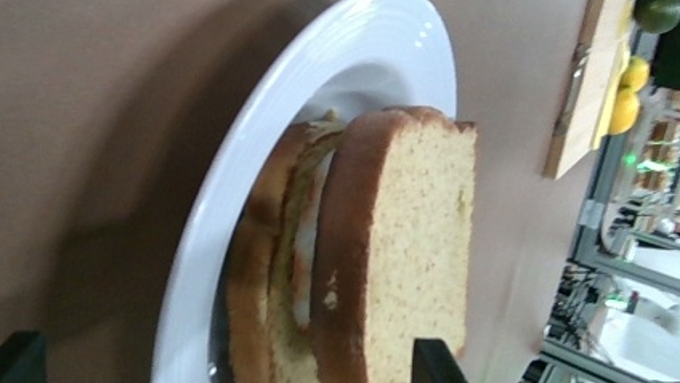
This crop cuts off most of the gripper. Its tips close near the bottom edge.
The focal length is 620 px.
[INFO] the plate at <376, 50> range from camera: 23 cm
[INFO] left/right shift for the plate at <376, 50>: right 5 cm
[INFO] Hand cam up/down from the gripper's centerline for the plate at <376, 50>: up
